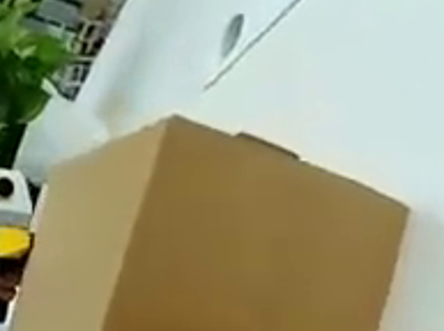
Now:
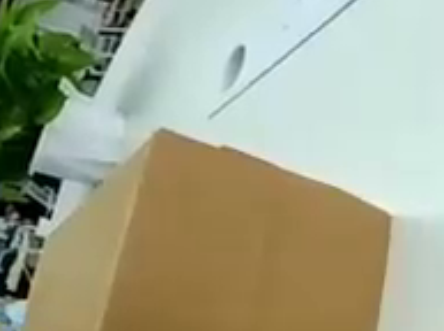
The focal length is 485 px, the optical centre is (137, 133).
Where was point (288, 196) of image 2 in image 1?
moved
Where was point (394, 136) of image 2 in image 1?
[419, 36]
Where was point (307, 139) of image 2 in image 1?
[323, 70]
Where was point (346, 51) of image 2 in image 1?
out of view
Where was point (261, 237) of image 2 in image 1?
moved
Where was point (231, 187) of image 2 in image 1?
moved
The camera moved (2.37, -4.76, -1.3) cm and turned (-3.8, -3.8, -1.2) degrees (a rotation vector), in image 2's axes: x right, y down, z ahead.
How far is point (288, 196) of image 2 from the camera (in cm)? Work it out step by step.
In image 1: it moved, so can't triangulate
Depth ≈ 14.0 cm
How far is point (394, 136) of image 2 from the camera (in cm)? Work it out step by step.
In image 1: (419, 36)
Lens distortion: too large to triangulate
Depth ≈ 16.7 cm
